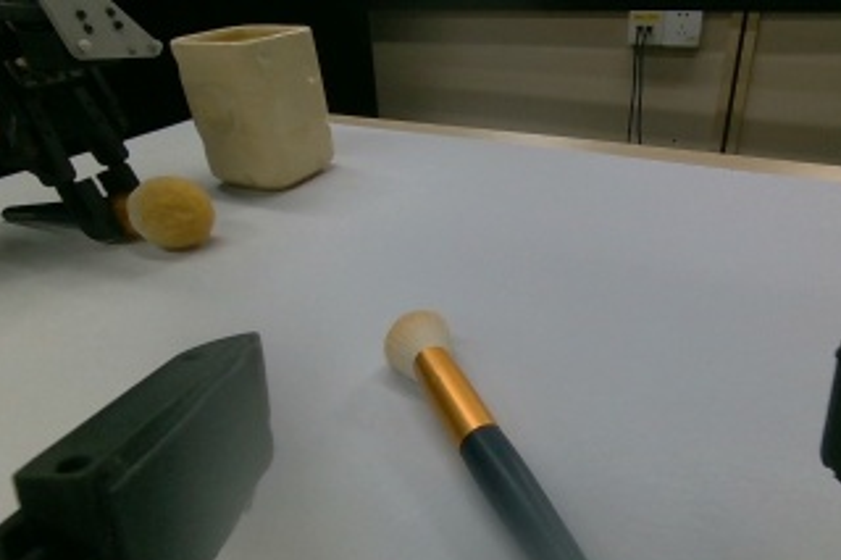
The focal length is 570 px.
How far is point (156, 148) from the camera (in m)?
0.562
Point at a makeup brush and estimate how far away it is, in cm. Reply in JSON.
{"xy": [419, 340], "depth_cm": 23.1}
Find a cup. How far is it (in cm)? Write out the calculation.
Position in the image: (248, 64)
Opposite edges: (196, 119), (325, 93)
Apparent span = √((325 - 196)² + (119 - 93)²) = 132 px
Actual span ≈ 9.5 cm
Distance from the camera = focal length × actual span / apparent span = 570 × 9.5 / 132 = 41.0 cm
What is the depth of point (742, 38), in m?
1.325
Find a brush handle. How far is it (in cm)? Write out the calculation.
Position in the image: (516, 492)
Opposite edges: (523, 547), (560, 522)
Apparent span = √((560 - 523)² + (547 - 522)²) = 45 px
Actual span ≈ 1.3 cm
Distance from the camera = focal length × actual span / apparent span = 570 × 1.3 / 45 = 16.5 cm
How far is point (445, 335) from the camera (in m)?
0.237
